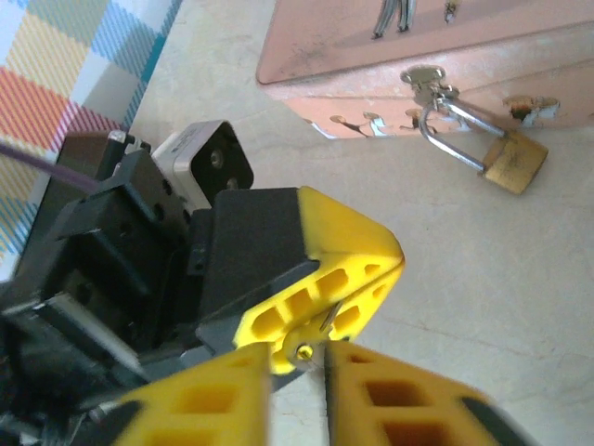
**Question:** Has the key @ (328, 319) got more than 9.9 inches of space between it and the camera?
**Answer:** nope

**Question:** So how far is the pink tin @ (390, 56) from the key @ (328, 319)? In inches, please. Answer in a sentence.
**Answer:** Measured in 3D, the distance from the pink tin @ (390, 56) to the key @ (328, 319) is 5.7 inches.

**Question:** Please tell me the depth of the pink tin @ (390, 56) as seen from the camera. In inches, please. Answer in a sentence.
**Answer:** The estimated depth of the pink tin @ (390, 56) from the camera is 7.5 inches.

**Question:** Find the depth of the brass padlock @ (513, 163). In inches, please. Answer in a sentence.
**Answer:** In camera coordinates, the brass padlock @ (513, 163) has a depth of 7.9 inches.

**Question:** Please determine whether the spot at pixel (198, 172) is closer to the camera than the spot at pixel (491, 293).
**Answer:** yep

